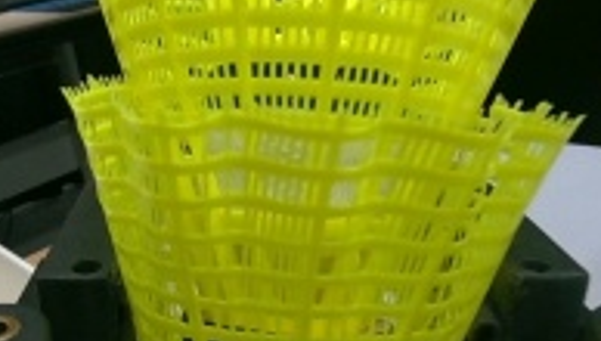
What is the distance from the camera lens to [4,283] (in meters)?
0.208

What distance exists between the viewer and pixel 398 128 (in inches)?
2.58

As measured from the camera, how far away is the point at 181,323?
0.073 meters

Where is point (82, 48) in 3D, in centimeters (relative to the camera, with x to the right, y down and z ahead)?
(-61.8, -34.3, 189.5)

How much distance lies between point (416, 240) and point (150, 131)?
0.029 meters

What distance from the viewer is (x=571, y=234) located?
1.617ft

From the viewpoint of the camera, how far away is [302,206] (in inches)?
2.64

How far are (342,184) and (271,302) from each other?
0.049 ft

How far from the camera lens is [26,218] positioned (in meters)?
2.200

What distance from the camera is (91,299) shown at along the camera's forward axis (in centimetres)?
7.8

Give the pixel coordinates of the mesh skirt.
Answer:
(311, 339)

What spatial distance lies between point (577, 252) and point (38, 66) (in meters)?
1.698

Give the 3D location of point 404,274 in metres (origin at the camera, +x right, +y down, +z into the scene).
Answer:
(0.011, 0.011, 0.071)

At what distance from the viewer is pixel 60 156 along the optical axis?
192.0cm
